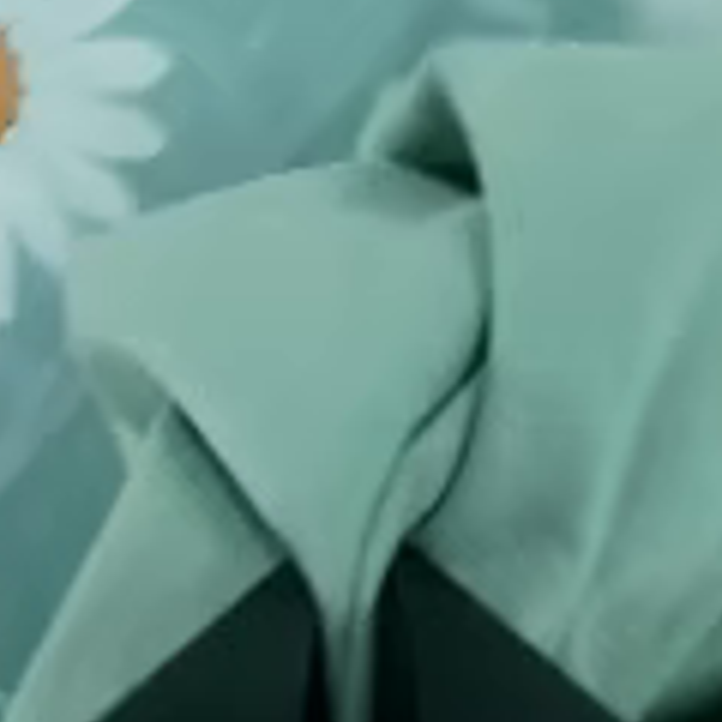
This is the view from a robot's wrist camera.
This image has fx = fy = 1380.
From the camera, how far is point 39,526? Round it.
Around 15 inches.
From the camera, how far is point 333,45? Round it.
Around 13 inches.
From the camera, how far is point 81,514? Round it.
Around 14 inches.
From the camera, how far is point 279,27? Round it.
Around 13 inches.
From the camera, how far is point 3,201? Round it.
Around 14 inches.
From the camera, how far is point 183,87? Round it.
Around 13 inches.
